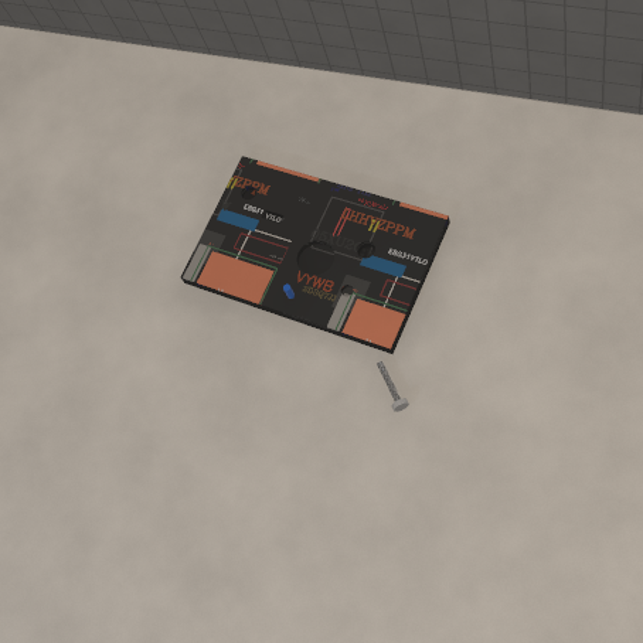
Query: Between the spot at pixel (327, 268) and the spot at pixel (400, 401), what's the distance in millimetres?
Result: approximately 100 millimeters
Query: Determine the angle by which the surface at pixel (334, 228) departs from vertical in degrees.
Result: approximately 90 degrees
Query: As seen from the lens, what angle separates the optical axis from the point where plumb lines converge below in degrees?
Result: approximately 26 degrees
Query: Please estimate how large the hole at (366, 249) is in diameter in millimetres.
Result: approximately 11 millimeters
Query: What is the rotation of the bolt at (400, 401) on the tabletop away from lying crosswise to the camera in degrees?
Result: approximately 67 degrees
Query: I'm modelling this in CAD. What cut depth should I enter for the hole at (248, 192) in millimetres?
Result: approximately 5 millimeters
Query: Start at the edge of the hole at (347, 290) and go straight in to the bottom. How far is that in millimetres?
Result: approximately 4 millimeters
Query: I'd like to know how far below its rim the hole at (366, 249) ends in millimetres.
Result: approximately 7 millimeters
